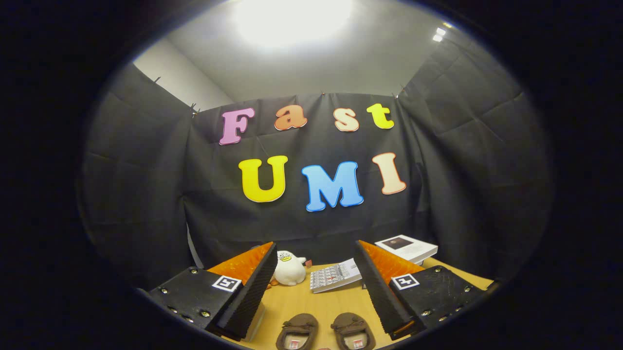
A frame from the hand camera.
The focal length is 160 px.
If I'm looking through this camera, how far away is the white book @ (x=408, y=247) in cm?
49.4 cm from the camera.
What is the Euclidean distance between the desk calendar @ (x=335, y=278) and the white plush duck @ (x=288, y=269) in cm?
About 19.0 cm apart.
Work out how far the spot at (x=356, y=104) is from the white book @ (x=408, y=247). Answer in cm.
It comes to 114.1 cm.
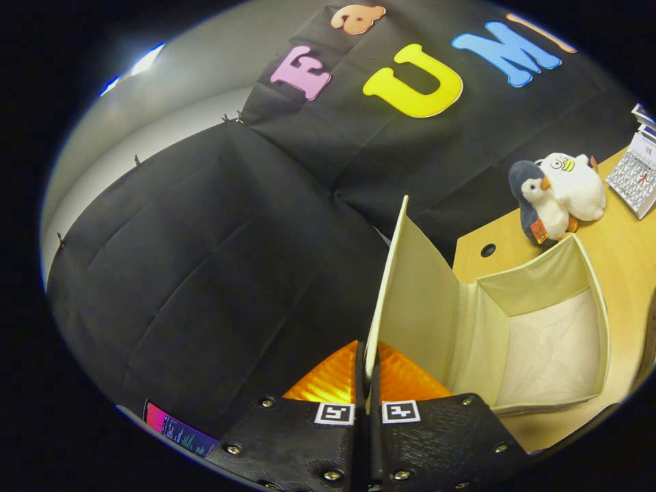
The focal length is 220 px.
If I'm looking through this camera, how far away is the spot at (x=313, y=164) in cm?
96.0 cm from the camera.
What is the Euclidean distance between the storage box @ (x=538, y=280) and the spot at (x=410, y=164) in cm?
About 66.8 cm apart.
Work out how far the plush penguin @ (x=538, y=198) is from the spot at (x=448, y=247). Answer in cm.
It comes to 62.4 cm.
